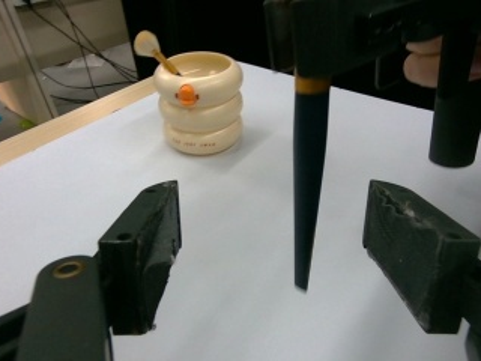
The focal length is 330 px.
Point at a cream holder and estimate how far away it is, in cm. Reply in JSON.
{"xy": [200, 104], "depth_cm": 35.8}
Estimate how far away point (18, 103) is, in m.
1.806
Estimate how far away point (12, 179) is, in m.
0.376
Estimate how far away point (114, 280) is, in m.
0.071
